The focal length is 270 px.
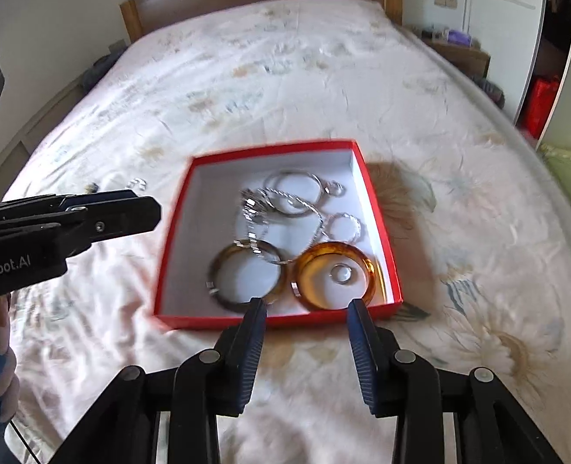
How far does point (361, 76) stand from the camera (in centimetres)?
48.3

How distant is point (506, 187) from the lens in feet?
0.820

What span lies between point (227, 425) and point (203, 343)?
7.2cm

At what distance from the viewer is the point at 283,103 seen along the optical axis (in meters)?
0.435

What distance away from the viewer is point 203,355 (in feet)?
0.256

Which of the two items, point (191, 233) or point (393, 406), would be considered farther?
point (191, 233)

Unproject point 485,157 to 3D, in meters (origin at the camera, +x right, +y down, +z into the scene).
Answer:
(0.273, -0.106, 0.286)

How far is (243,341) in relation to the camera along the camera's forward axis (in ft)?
0.291

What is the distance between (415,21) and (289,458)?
202.5cm

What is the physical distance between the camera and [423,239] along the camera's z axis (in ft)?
0.784

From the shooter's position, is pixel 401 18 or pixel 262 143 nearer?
pixel 262 143

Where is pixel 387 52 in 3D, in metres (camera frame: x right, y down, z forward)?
(0.280, -0.517, 0.607)

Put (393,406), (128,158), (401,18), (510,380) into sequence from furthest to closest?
(401,18) → (128,158) → (510,380) → (393,406)

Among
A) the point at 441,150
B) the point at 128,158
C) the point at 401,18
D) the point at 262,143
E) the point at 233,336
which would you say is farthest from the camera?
the point at 401,18

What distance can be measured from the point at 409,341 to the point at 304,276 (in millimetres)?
109

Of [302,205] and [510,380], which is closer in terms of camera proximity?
[510,380]

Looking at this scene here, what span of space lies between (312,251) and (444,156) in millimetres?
222

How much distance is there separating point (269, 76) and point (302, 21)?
0.737 meters

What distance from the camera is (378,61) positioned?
555mm

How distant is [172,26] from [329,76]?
1.329 meters

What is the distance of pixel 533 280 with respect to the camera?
0.588ft

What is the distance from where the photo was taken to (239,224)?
0.952ft

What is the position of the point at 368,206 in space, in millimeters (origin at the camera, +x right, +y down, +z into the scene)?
(83, -26, 259)
